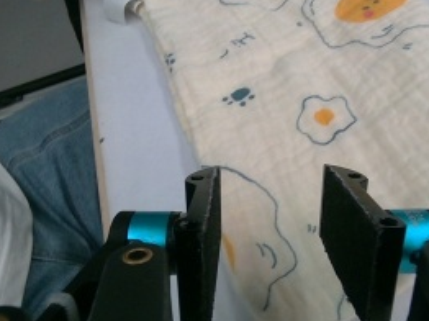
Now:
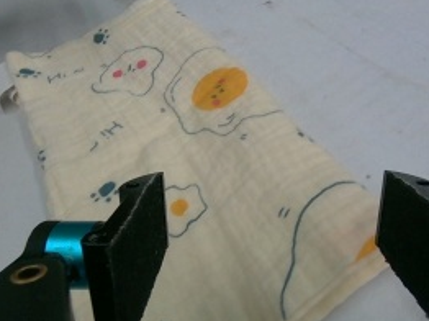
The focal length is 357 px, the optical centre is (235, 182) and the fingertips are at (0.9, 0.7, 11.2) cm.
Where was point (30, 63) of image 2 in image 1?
out of view
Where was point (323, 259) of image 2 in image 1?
out of view
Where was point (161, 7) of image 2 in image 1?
out of view
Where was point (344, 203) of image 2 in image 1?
out of view
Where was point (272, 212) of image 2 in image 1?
out of view
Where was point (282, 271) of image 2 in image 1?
out of view
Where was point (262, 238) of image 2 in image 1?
out of view
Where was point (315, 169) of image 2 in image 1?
out of view
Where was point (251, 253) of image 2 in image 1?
[417, 165]
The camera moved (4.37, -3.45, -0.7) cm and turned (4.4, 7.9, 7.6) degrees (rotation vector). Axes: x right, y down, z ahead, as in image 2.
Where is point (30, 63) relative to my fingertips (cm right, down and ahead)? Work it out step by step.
Same point in image 1: out of view, so can't triangulate
Estimated depth ≈ 28.2 cm
Right of the camera ≈ -16.3 cm
Down from the camera ≈ -9.6 cm
From the fingertips = (right, down, depth) - fingertips = (-16.3, -9.6, 28.2) - (0.9, 0.7, 11.2) = (-17.2, -10.3, 17.0) cm
Between the fingers? no
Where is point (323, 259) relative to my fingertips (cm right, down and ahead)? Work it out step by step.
Same point in image 1: out of view, so can't triangulate
Estimated depth ≈ 13.9 cm
Right of the camera = (x - centre x) · depth / focal length = (323 - 235) · 13.9 / 357 = 3.4 cm
Down from the camera = (y - centre y) · depth / focal length = (259 - 182) · 13.9 / 357 = 3.0 cm
From the fingertips = (right, down, depth) - fingertips = (3.4, 3.0, 13.9) - (0.9, 0.7, 11.2) = (2.5, 2.3, 2.7) cm
Between the fingers? no
